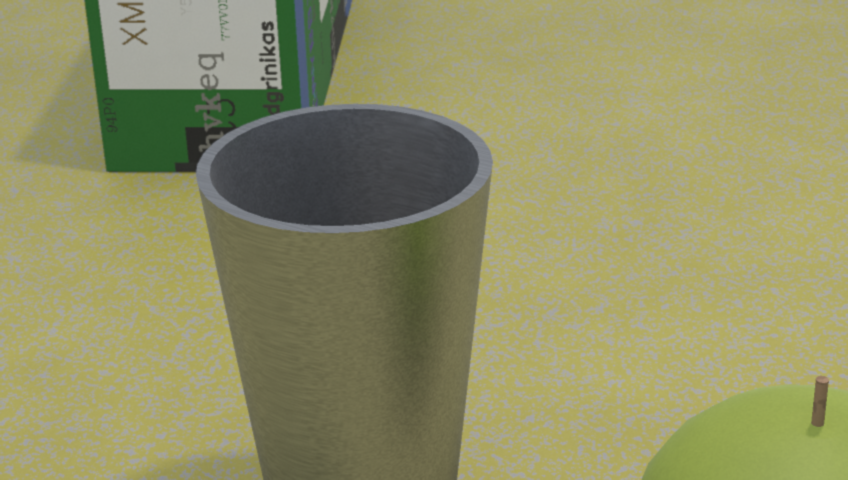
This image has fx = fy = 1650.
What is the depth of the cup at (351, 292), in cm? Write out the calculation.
Physical span ~ 5.7 cm
Endpoints: (222, 292), (477, 292)
Span in the image = 477 - 222 = 255 px
Depth = focal length * physical span / span in the image = 1650 * 5.7 / 255 = 36.9 cm
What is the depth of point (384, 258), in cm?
34.5
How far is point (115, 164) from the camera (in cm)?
58.0
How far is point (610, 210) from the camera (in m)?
0.548
